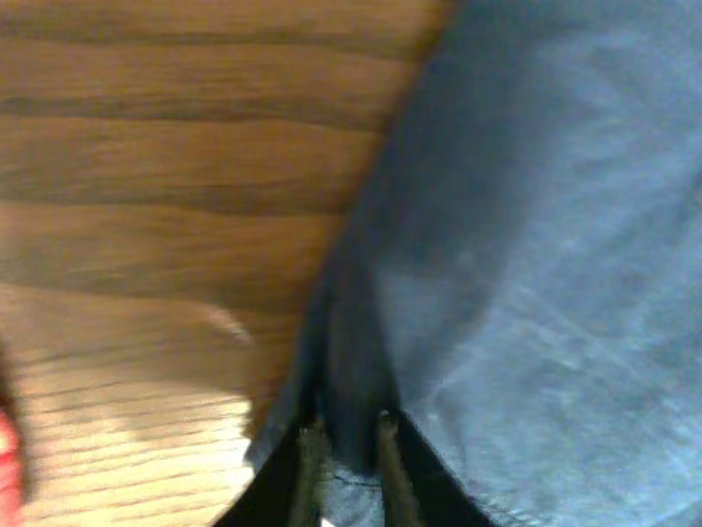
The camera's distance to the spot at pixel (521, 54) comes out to 3 in.
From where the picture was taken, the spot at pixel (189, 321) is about 4 in away.
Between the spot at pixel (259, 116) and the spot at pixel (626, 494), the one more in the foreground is the spot at pixel (259, 116).
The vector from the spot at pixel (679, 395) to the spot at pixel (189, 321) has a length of 5 in.
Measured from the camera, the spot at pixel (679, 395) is 5 in away.
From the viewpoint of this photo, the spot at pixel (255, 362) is 4 in away.
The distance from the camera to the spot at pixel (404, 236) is 4 in.
